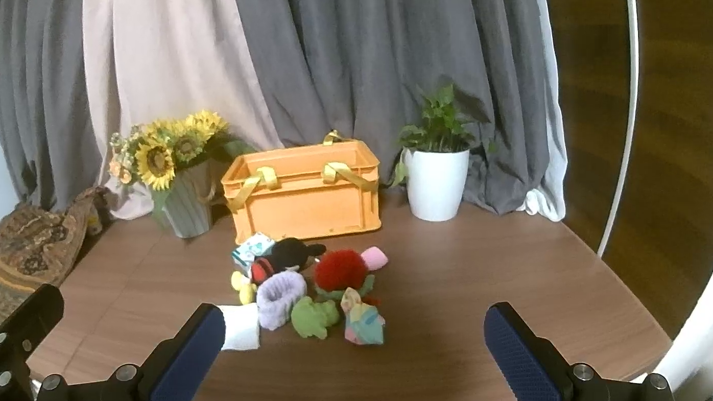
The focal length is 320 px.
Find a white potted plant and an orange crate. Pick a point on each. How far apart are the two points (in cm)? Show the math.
White potted plant: at (432, 166), depth ~ 59.2 cm
Orange crate: at (322, 189), depth ~ 57.6 cm
Gap in the image plane ~ 21.5 cm
Depth gap = 59.2 - 57.6 = 1.6 cm
Total distance = sqrt(gap in the image plane**2 + depth gap**2) = sqrt(21.5**2 + 1.6**2) = 21.6 cm
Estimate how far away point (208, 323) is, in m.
0.087
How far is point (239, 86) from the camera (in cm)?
67.3
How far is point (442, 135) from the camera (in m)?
0.603
